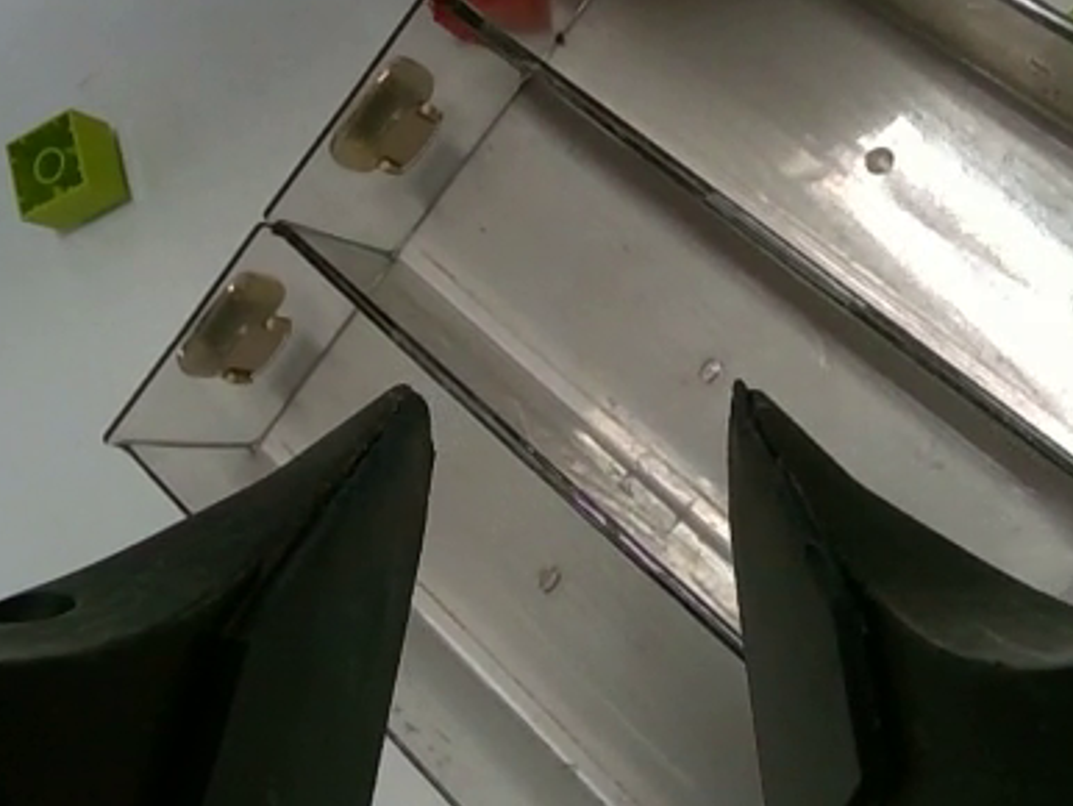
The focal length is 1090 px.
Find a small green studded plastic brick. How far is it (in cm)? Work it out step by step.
Location: (70, 182)
Opposite edges: (55, 120), (80, 226)
Apparent size = √((80 − 55)² + (226 − 120)²) = 109 px
Real size ≈ 3.9 cm
Depth = focal length × real size / apparent size = 1090 × 3.9 / 109 = 39.0 cm
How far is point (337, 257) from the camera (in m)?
0.33
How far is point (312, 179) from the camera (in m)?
0.31
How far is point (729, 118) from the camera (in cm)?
33.3
